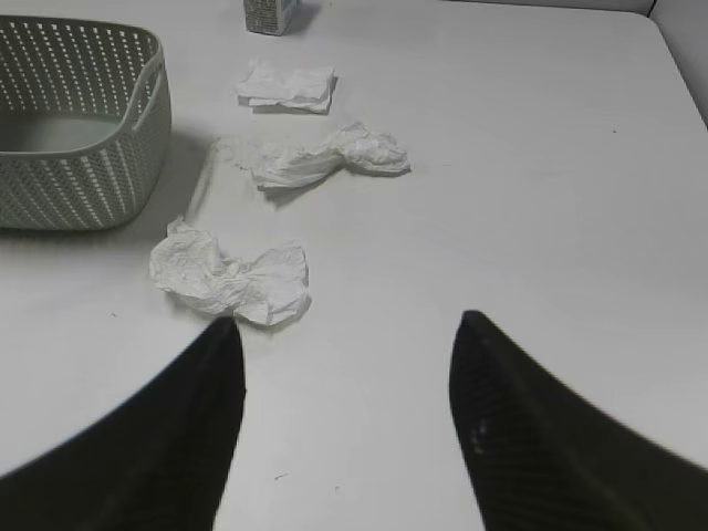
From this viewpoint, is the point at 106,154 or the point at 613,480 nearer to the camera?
the point at 613,480

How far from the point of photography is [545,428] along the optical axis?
0.076m

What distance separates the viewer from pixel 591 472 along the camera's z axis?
6.5 cm

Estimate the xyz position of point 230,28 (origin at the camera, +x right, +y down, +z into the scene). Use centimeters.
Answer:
(-13.3, -23.0, 57.7)

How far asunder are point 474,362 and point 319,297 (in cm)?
26.8

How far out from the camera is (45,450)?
300 millimetres

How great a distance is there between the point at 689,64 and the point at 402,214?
0.349 meters

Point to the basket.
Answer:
(76,144)

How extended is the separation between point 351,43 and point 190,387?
52.8 centimetres

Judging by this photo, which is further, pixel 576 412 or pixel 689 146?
pixel 689 146

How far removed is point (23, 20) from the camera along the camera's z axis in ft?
1.364

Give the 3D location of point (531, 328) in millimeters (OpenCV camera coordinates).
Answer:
(113, 53, 353)

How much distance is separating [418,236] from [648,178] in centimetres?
19.9

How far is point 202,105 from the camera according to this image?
49.4cm

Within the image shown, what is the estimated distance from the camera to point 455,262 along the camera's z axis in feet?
1.265

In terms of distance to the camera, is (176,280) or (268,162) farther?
(268,162)

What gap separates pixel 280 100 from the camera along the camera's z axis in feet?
1.618

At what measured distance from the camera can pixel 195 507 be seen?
8.7 centimetres
